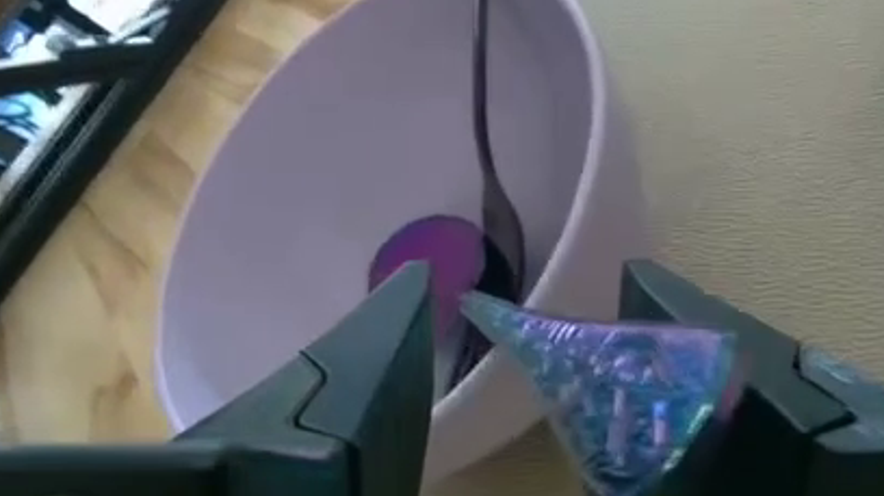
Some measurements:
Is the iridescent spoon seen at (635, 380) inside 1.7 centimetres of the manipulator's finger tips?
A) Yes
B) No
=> B)
